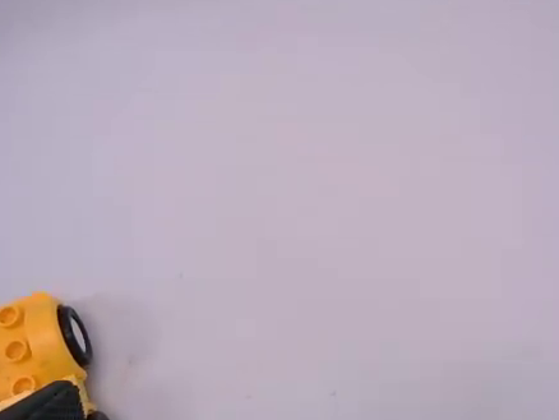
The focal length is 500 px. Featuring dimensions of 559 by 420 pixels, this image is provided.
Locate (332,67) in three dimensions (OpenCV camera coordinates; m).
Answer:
(0.034, -0.091, 0.320)

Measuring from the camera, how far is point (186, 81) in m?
0.315

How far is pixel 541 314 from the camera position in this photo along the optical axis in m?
0.229

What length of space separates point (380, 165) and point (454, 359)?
0.112m

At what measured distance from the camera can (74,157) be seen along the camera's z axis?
0.285 m

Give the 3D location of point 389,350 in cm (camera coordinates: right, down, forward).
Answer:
(5.0, 6.4, 22.3)

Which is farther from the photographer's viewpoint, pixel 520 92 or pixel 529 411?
pixel 520 92

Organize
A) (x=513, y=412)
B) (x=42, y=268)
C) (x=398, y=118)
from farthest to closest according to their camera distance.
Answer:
(x=398, y=118) → (x=42, y=268) → (x=513, y=412)

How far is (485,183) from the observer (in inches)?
10.65

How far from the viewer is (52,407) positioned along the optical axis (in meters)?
0.088

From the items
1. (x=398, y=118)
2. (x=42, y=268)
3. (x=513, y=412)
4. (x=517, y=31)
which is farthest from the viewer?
(x=517, y=31)

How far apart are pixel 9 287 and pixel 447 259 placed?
0.212 metres

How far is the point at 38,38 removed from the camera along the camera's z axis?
1.106 feet

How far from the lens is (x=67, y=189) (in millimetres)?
274

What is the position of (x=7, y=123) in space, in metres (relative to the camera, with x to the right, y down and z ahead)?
(-0.156, -0.050, 0.300)

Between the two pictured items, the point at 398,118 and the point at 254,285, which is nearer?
the point at 254,285

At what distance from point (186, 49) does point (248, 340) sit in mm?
198

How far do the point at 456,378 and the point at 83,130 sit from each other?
0.782 feet

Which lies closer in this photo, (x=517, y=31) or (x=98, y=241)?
(x=98, y=241)

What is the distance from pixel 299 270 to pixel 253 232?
3.1 centimetres

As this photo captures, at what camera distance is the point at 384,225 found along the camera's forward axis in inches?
10.15

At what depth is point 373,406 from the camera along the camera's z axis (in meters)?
0.210

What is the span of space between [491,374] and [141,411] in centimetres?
15.4
